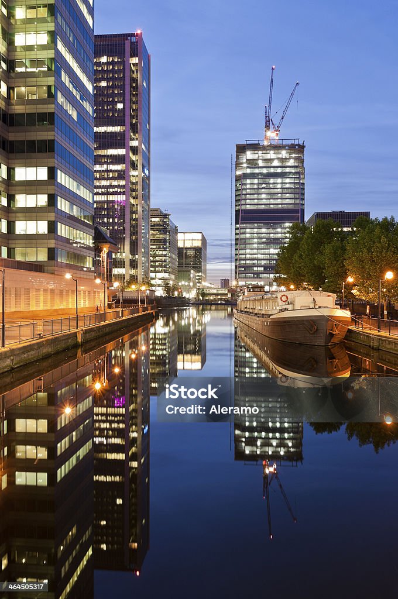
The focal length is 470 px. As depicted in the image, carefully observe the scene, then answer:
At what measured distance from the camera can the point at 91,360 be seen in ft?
103

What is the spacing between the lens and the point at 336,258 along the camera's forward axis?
72.6 metres

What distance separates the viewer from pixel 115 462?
38.8ft

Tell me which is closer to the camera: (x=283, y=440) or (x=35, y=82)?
(x=283, y=440)

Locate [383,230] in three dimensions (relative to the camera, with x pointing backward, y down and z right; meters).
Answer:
(-58.94, -8.59, 23.07)

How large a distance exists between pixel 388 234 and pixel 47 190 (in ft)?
158

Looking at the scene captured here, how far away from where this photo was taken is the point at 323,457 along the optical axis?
11.9m

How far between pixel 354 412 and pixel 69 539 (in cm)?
1130

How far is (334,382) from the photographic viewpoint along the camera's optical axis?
22266 mm

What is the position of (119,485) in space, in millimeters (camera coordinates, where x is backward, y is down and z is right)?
(-10359, 4082, -1755)

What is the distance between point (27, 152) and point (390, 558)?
73772mm

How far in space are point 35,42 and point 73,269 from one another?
34204 millimetres

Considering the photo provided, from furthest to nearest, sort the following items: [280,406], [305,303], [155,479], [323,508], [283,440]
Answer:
[305,303] > [280,406] > [283,440] > [155,479] > [323,508]

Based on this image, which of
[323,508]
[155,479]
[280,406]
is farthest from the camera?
[280,406]

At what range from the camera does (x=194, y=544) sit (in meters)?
7.70

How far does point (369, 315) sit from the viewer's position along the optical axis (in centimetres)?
5769

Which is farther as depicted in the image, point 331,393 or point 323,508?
point 331,393

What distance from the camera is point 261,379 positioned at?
79.0 ft

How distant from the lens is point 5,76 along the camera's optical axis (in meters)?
69.1

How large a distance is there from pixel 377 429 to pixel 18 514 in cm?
1033

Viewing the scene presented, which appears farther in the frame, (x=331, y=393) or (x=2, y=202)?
(x=2, y=202)

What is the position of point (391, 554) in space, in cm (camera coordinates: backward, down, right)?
(-728, 393, 297)

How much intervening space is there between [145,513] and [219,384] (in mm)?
14545
